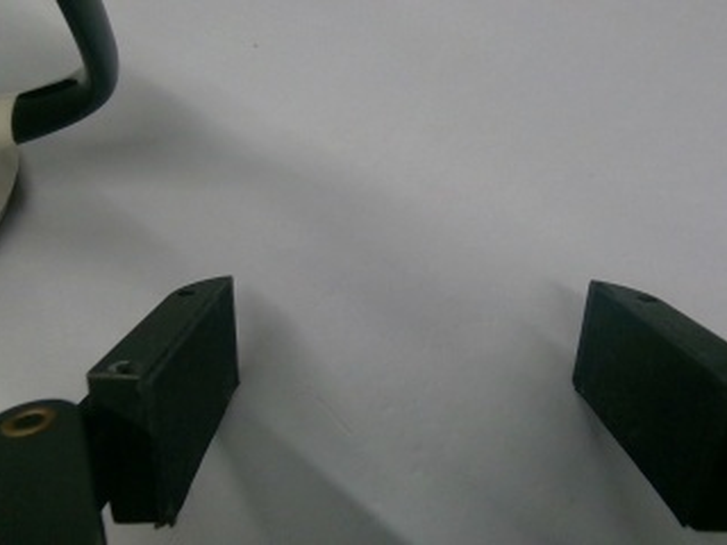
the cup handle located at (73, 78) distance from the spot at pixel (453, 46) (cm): 11.0
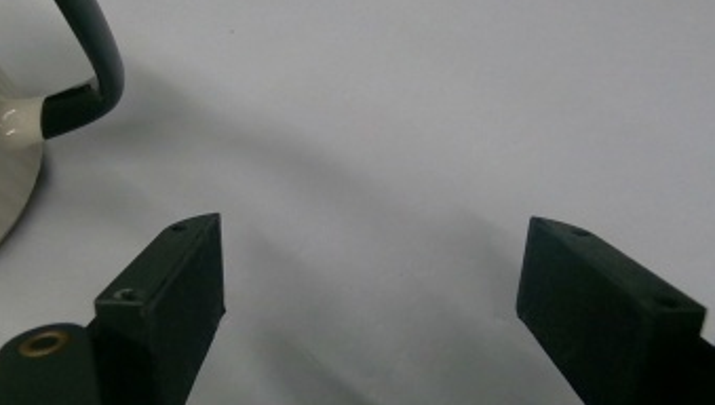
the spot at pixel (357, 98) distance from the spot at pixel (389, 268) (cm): 6.1
